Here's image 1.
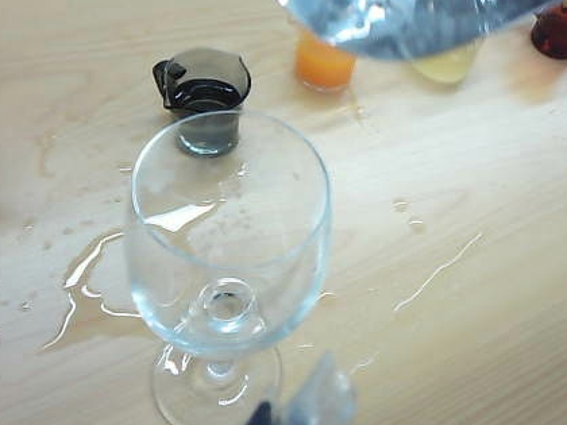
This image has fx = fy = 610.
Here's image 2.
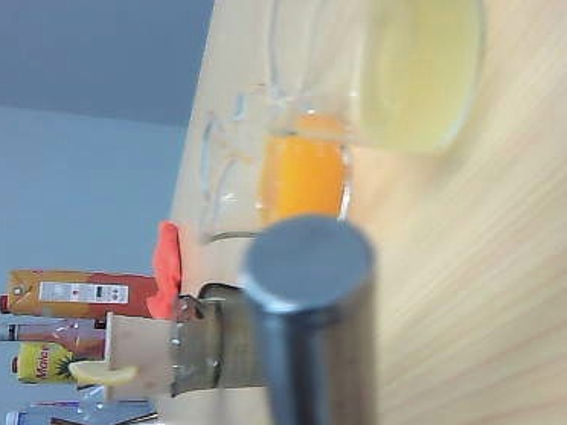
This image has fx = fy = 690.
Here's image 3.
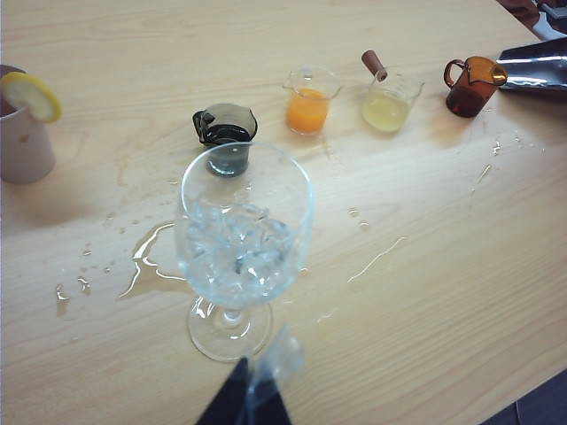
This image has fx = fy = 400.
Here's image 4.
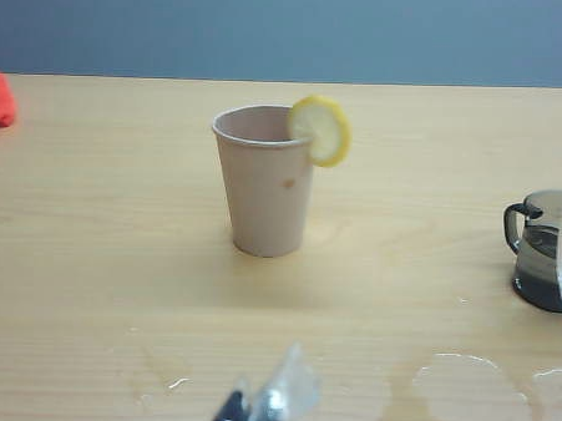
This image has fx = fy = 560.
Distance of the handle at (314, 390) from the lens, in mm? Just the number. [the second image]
100

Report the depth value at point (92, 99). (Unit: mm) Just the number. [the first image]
475

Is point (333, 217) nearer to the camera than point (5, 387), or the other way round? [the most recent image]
point (5, 387)

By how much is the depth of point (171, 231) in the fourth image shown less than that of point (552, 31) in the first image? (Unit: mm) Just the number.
102

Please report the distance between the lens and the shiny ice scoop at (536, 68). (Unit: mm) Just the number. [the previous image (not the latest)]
619

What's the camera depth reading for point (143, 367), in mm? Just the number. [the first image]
371

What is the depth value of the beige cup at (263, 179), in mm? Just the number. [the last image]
374

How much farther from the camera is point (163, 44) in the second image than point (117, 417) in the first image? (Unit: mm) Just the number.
2087

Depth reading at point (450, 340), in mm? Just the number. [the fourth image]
339

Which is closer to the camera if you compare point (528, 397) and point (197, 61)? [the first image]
point (528, 397)

